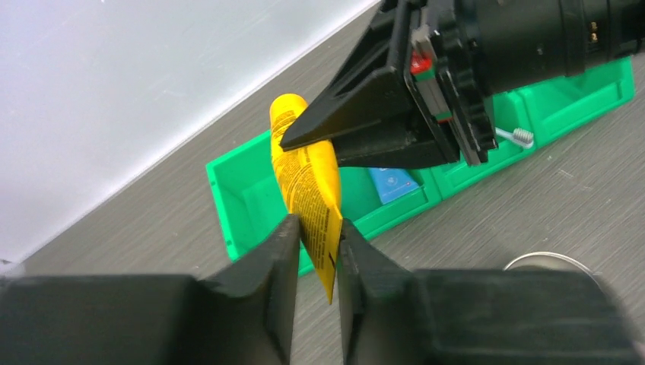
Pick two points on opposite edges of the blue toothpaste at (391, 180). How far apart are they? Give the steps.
Actual size ≈ 4.0 cm
Endpoints: (376, 187), (408, 174)
Apparent size = √((408 - 376)² + (187 - 174)²) = 35 px
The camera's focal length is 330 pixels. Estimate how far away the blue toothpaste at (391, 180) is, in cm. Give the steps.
Distance = focal length × actual size / apparent size = 330 × 4.0 / 35 = 37.7 cm
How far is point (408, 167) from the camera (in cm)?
17.3
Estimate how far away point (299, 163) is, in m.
0.168
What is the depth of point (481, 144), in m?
0.158
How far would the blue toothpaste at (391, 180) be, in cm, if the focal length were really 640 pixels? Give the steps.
Distance = focal length × actual size / apparent size = 640 × 4.0 / 35 = 73.1 cm
